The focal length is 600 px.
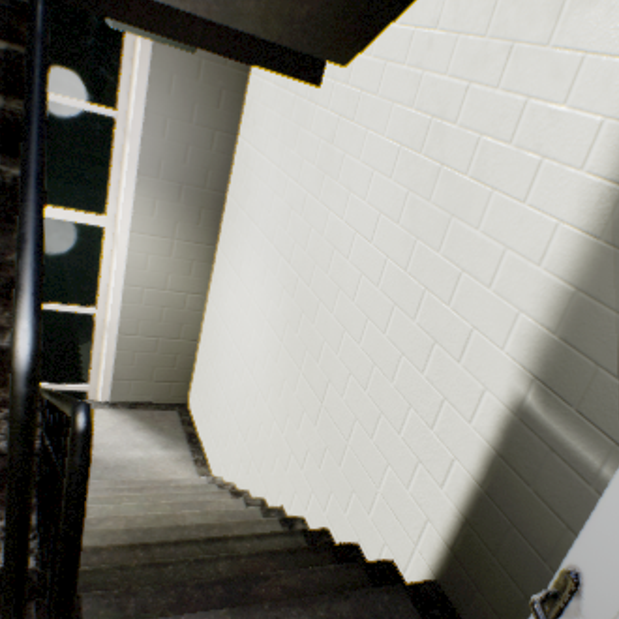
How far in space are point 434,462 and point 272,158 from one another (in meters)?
2.96

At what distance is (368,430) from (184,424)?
352cm

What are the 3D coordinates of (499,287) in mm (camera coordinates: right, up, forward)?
(735, 73, 2260)

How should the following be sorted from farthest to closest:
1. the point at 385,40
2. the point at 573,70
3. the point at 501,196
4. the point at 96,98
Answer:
the point at 96,98
the point at 385,40
the point at 501,196
the point at 573,70

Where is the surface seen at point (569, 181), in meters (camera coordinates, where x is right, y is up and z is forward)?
(0.88, 0.42, 2.02)

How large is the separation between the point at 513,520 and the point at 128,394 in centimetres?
494

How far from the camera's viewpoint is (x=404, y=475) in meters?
2.69

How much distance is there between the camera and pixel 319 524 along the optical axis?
135 inches

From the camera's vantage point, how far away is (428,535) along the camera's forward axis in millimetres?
2458

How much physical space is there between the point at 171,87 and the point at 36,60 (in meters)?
3.87

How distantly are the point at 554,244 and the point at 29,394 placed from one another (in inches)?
65.2

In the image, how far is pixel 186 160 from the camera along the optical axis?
5.55 meters

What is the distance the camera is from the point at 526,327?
6.90 ft

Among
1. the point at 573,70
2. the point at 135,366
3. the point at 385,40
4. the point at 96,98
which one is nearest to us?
the point at 573,70

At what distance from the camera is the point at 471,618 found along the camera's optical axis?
2143 millimetres

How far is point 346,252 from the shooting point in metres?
3.48

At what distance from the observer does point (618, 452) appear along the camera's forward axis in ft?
5.49

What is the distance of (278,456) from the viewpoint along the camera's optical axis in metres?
4.10

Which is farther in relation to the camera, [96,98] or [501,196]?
[96,98]

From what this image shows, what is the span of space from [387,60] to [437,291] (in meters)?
1.36

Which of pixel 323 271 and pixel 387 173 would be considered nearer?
pixel 387 173

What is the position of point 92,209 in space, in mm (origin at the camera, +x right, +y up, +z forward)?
(-1838, 815, 5651)

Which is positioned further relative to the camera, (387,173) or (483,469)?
(387,173)
